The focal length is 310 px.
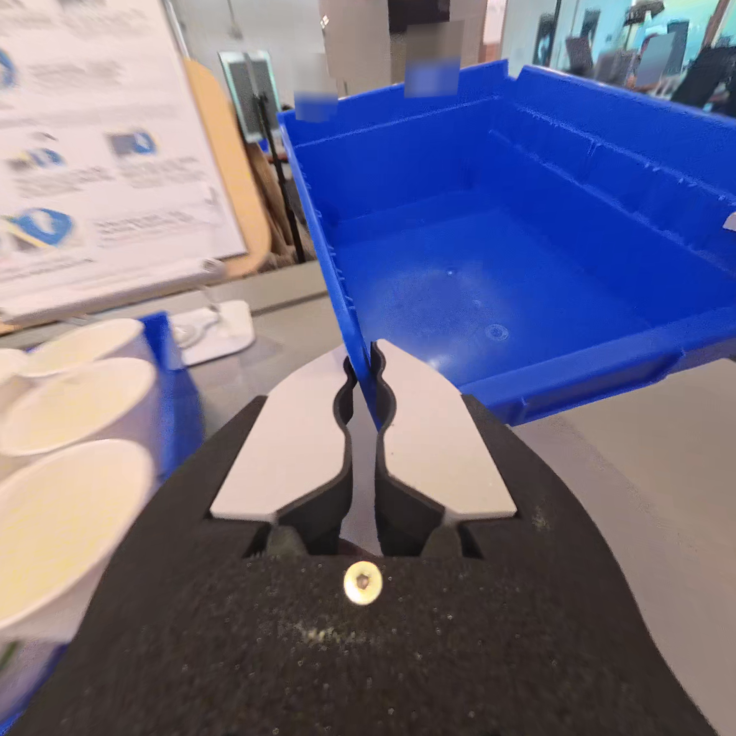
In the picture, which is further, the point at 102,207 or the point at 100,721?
the point at 102,207

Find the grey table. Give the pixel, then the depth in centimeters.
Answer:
(621,498), 23.3 centimeters

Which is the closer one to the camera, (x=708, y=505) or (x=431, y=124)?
(x=708, y=505)

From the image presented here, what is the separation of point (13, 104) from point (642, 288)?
564 millimetres

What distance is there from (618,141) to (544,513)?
0.839 feet

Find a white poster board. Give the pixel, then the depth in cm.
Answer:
(99, 151), 31.6 cm

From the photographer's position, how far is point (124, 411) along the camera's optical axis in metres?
0.199

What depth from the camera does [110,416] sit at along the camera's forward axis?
197 millimetres

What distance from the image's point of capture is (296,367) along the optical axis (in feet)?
1.306

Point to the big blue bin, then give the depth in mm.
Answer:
(498,247), 273 mm

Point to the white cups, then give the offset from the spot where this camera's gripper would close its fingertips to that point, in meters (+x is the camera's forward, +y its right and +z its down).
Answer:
(75, 402), offset (0.069, -0.200, 0.033)

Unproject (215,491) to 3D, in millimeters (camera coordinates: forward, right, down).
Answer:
(67, -33, 27)

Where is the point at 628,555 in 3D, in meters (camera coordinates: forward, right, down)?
(0.205, 0.173, 0.125)

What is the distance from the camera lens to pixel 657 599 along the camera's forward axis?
0.186m

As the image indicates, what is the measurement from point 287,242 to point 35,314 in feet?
6.001

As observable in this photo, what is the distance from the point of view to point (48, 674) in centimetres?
18.2

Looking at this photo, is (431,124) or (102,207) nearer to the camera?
(431,124)

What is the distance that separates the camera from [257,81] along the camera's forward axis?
141.7 centimetres

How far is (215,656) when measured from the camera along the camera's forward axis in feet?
0.136

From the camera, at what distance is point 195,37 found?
174.02 inches

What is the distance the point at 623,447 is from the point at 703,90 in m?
3.616
